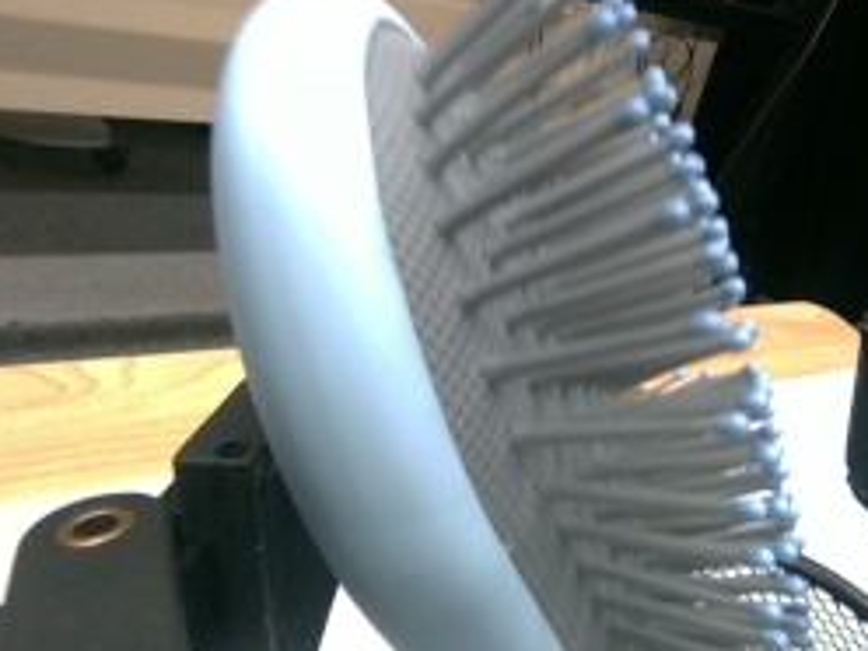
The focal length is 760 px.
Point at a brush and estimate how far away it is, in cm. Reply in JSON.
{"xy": [481, 260], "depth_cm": 5.4}
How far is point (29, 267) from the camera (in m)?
1.318
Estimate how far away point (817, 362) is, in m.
0.497
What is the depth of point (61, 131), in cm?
155.2
